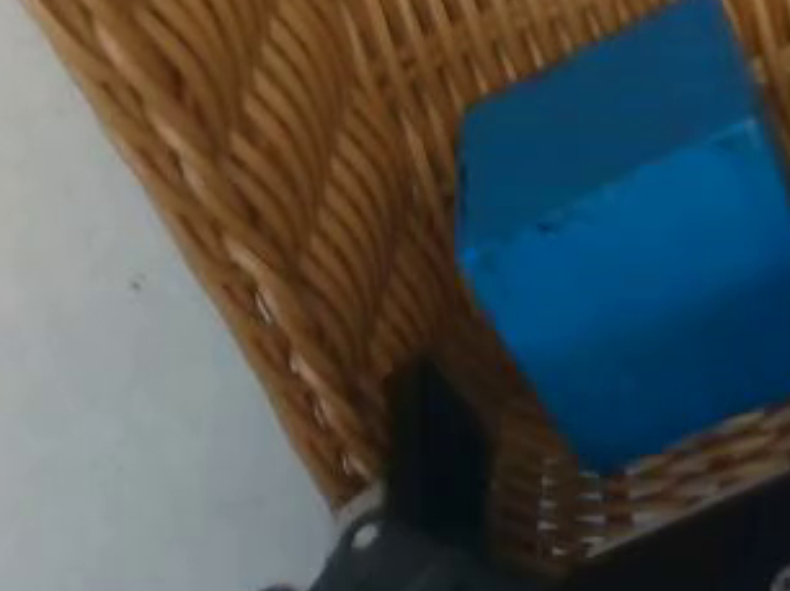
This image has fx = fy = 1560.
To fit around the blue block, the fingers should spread 4.9 cm.
